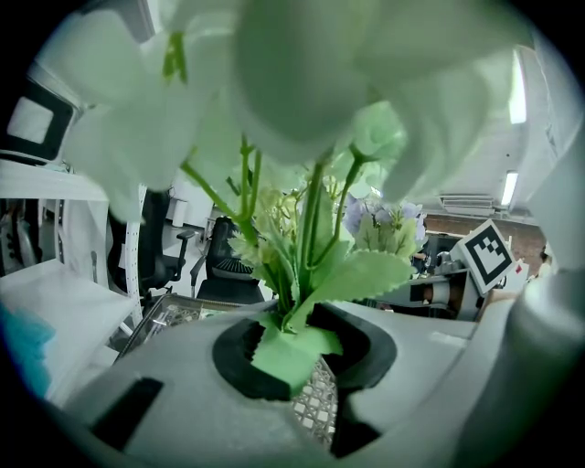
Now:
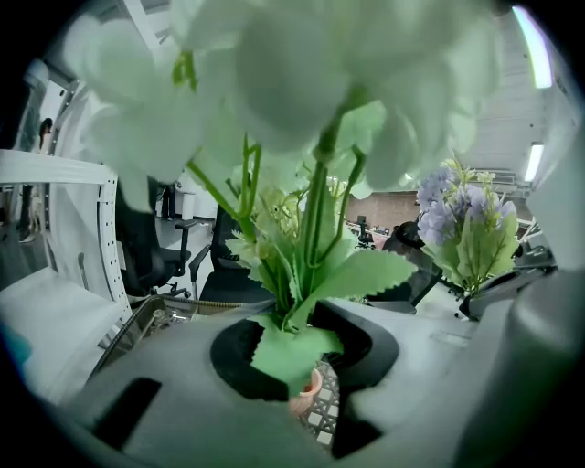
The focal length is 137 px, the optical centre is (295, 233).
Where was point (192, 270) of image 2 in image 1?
[192, 275]
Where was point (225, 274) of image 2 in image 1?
[217, 282]
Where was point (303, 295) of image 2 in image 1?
moved
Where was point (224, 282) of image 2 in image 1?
[216, 289]
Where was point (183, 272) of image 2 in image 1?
[179, 278]
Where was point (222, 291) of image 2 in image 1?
[215, 296]
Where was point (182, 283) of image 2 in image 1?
[176, 288]
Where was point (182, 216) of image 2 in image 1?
[172, 222]
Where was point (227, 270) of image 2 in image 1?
[218, 278]
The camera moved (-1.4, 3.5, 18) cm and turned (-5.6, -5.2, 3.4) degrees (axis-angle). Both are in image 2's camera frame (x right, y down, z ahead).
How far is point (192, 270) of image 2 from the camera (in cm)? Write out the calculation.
In image 1: (192, 275)
Lens distortion: too large to triangulate
Estimated depth ≈ 55.8 cm
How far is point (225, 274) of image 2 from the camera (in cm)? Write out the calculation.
In image 1: (217, 282)
Lens distortion: too large to triangulate
Estimated depth ≈ 89.2 cm
